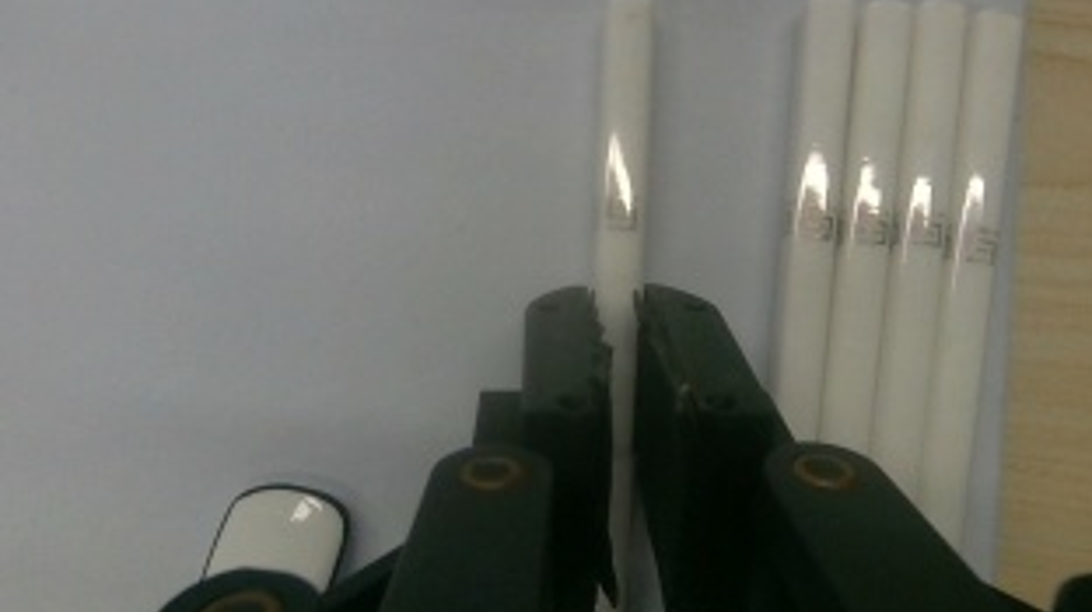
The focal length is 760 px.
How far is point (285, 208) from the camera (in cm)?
11.8
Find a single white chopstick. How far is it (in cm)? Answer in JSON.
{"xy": [621, 138], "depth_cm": 11.6}
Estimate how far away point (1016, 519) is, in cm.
12.9
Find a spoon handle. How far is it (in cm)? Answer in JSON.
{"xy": [274, 536], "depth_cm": 10.8}
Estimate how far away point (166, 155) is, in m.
0.120
